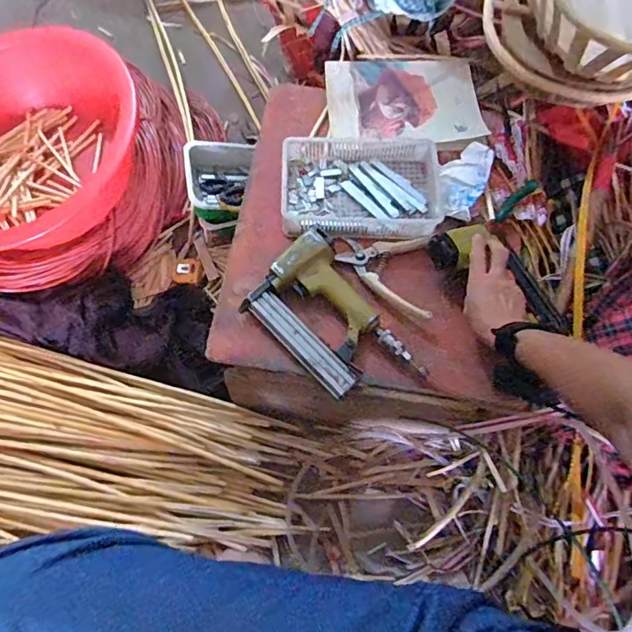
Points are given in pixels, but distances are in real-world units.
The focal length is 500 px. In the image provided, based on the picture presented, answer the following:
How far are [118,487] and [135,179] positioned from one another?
0.558 metres

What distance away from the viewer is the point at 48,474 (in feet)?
2.731

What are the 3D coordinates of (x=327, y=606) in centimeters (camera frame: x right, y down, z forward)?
(1.0, 25.4, 43.9)

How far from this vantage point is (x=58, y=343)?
86.2cm

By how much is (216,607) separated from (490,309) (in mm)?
454

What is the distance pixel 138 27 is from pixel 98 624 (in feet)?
4.332

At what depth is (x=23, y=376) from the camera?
2.821 feet

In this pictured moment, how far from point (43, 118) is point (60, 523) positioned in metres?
0.754

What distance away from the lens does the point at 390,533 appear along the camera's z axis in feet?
2.738

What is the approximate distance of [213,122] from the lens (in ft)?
3.651

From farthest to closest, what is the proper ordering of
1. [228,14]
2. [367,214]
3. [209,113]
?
[228,14] → [209,113] → [367,214]

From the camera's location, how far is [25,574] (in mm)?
361

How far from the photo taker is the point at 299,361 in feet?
2.182

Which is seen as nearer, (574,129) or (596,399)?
(596,399)

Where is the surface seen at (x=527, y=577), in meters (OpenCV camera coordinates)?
(0.327, 0.404, 0.778)

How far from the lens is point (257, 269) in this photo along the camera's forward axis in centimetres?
73.5

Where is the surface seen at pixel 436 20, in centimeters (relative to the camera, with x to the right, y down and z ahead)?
(22.1, -54.5, 92.1)

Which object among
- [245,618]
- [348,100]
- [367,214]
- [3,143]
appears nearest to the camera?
[245,618]

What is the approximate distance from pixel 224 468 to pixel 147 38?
1051 millimetres

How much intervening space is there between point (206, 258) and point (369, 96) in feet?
1.411

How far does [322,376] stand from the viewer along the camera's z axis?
654 mm

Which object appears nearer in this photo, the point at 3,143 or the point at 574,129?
the point at 574,129

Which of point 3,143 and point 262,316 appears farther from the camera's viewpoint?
point 3,143
